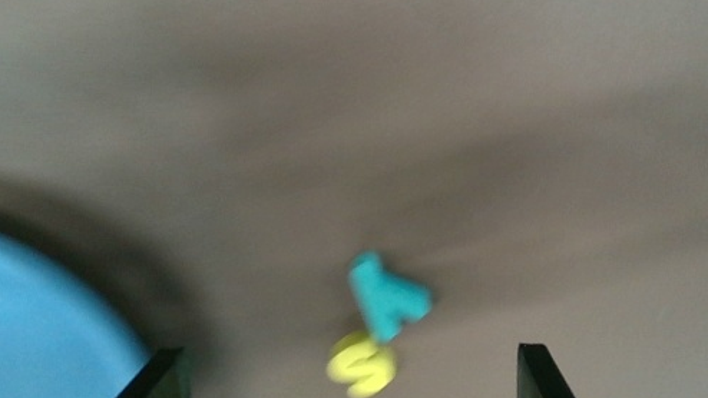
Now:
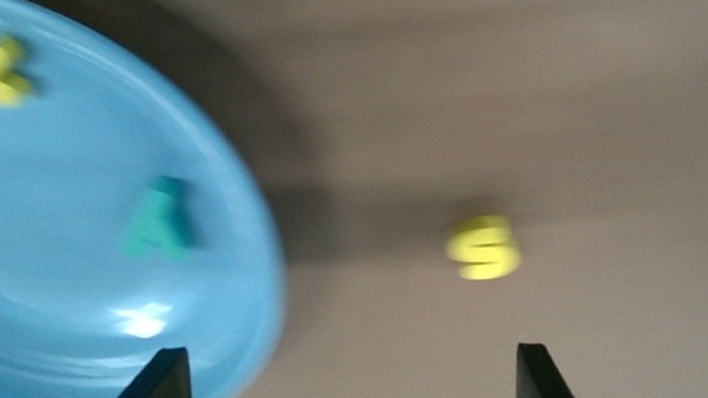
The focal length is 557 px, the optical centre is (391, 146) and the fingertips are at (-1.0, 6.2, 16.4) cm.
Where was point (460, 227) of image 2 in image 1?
[339, 346]
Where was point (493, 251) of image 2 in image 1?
[369, 365]
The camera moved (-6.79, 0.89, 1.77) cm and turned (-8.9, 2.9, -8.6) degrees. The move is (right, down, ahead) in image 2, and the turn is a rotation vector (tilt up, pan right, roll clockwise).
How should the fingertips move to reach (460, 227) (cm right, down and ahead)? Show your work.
Match in image 1: (339, 346)
Lens distortion: small
Corrected for the turn = (339, 346) rotated by (8.9, -2.9, 8.6) degrees = (291, 243)
Disparity in x = 291 - 460 = -169 px
Pixels from centre = 291 - 391 = -100 px
Depth = (focal length × move right - pixels from centre × move ahead) / disparity = (557 × (-6.79) - (-100) × 1.77) / (-169) = (-3782.03 - (-177)) / (-169) = -3605.03 / (-169) = 21.3 cm
Right of the camera = (x - centre x) × depth / focal length = (460 - 391) × 21.3 / 557 = 2.6 cm
Down from the camera = (y - centre y) × depth / focal length = (227 - 146) × 21.3 / 557 = 3.1 cm
From the fingertips = (right, down, depth) - fingertips = (2.6, 3.1, 21.3) - (-1.0, 6.2, 16.4) = (3.6, -3.1, 4.9) cm
Between the fingers? no
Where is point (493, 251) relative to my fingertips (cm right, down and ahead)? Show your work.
Match in image 1: (369, 365)
Lens distortion: small
Corrected for the turn = (369, 365) rotated by (8.9, -2.9, 8.6) degrees = (318, 264)
Disparity in x = 318 - 493 = -175 px
Pixels from centre = 318 - 391 = -73 px
Depth = (focal length × move right - pixels from centre × move ahead) / disparity = (557 × (-6.79) - (-73) × 1.77) / (-175) = (-3782.03 - (-129.21)) / (-175) = -3652.82 / (-175) = 20.9 cm
Right of the camera = (x - centre x) × depth / focal length = (493 - 391) × 20.9 / 557 = 3.8 cm
Down from the camera = (y - centre y) × depth / focal length = (251 - 146) × 20.9 / 557 = 3.9 cm
From the fingertips = (right, down, depth) - fingertips = (3.8, 3.9, 20.9) - (-1.0, 6.2, 16.4) = (4.8, -2.3, 4.5) cm
Between the fingers? no
